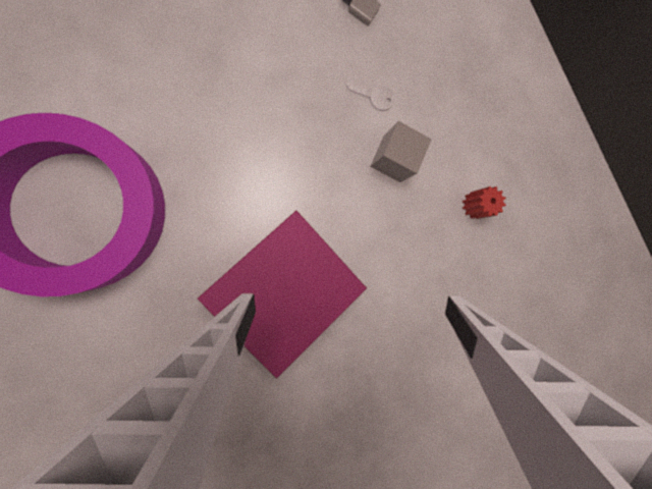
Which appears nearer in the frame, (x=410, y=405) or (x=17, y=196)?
(x=17, y=196)

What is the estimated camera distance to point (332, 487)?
0.761 feet

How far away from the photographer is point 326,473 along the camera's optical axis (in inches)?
9.10

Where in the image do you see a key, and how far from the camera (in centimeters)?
[375, 96], 24.4 centimeters

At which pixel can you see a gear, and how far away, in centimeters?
[484, 203], 23.8 centimeters

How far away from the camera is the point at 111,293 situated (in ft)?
0.675

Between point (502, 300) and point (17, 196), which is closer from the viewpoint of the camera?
point (17, 196)

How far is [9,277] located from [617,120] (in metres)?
1.588

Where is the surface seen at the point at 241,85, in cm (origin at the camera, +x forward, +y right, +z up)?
(22.7, -6.3, 12.0)

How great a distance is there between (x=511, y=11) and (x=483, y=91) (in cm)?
8.3

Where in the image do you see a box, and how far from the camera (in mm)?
[287,291], 195 mm

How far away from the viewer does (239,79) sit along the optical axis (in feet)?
0.743

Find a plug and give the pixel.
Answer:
[363, 9]

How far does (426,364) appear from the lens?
25.0 centimetres

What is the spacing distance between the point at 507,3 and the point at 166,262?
36.9 centimetres

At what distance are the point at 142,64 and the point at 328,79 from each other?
135 mm

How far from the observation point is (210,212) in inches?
8.65

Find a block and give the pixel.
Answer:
(400, 152)

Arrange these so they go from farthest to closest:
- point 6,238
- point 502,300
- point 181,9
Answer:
point 502,300 > point 181,9 > point 6,238

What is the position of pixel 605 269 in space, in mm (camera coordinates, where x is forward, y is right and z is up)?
(289, 269, -24)

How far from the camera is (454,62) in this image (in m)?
0.263

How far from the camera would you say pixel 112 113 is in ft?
0.685
